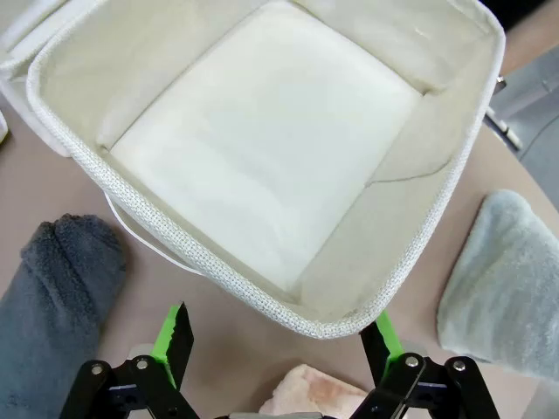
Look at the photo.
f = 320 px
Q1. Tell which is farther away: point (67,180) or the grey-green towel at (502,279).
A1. The farther one is point (67,180).

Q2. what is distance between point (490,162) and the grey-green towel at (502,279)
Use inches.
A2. About 7.0 in.

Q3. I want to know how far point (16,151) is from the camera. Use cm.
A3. I'd estimate 23.1 cm.

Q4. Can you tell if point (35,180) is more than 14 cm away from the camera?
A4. yep

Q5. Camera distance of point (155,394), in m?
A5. It's roughly 0.077 m from the lens.

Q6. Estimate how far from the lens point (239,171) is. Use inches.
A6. That's 10.2 in.

